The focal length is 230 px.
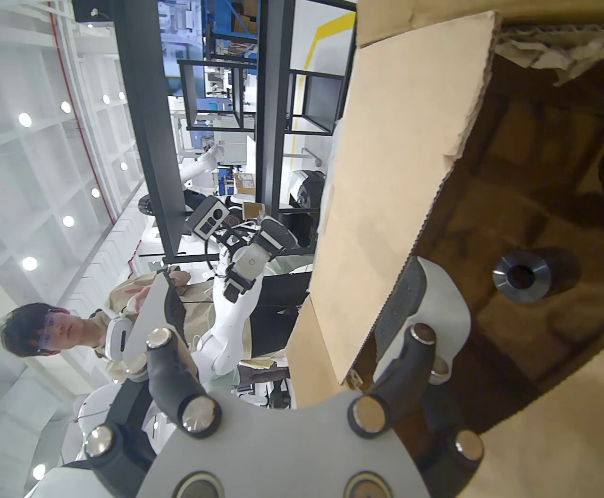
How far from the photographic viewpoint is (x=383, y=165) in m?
0.129

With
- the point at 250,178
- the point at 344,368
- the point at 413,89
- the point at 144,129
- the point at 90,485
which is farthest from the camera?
the point at 250,178

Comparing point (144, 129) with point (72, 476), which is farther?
point (144, 129)

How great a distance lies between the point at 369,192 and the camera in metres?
0.145

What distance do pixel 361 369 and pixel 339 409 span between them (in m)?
0.162

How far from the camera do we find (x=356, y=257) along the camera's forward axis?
0.166m

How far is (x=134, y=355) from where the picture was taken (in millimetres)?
78

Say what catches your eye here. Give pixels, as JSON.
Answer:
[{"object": "dark metal cylinder", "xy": [521, 275]}]

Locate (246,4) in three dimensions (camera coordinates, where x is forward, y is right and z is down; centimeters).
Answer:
(205.7, -49.8, -244.9)

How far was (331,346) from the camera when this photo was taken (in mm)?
216

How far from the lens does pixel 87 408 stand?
1.311 feet

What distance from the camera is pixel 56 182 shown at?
12.010ft

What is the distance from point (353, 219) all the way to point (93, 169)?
5.879m

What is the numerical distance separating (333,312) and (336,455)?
15.9cm

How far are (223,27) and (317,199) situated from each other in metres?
2.346

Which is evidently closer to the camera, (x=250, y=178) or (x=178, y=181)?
(x=178, y=181)

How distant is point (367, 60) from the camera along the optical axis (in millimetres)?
134

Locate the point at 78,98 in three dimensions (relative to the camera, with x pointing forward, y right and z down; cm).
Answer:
(354.5, -373.7, -261.0)
